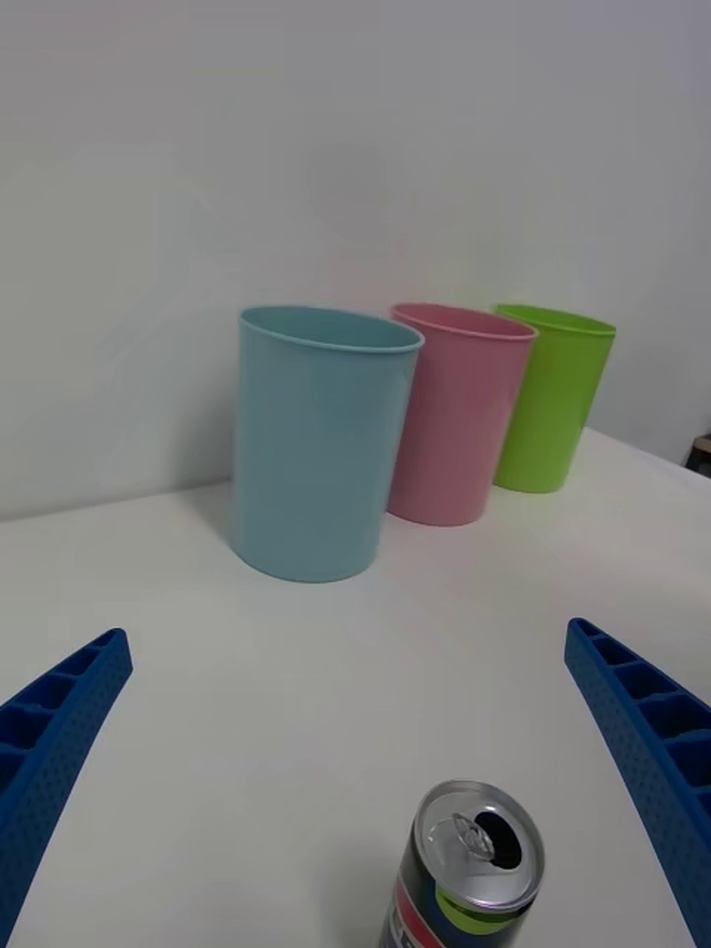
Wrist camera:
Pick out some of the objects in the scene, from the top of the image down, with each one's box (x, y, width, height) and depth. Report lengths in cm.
- green trash bin: [495, 304, 121, 189], 70.0 cm
- pink trash bin: [388, 304, 150, 222], 58.8 cm
- light blue trash bin: [231, 307, 193, 275], 45.9 cm
- aluminum soda can: [379, 781, 166, 167], 22.1 cm

